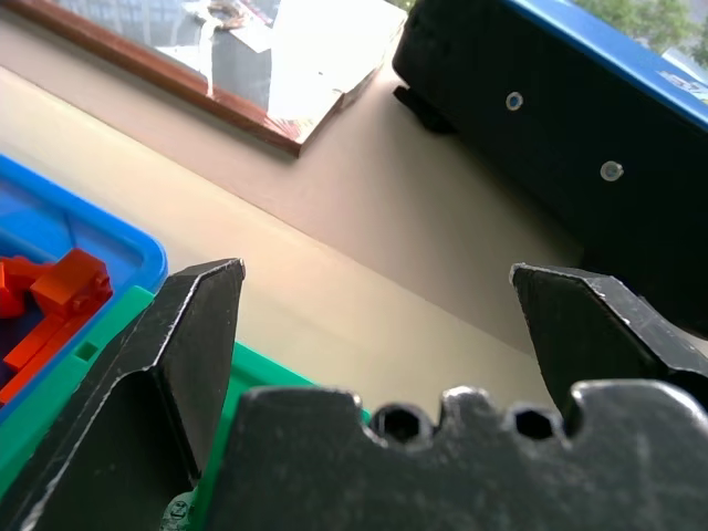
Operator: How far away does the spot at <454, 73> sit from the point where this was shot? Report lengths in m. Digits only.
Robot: 0.352
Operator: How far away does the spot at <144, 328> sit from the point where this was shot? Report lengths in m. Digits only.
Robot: 0.065
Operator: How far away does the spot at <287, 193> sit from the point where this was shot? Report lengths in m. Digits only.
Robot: 0.325
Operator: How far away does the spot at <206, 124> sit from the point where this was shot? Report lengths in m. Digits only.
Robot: 0.342
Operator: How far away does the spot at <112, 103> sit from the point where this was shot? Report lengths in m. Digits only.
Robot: 0.327
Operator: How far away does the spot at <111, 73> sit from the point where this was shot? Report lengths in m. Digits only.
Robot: 0.344
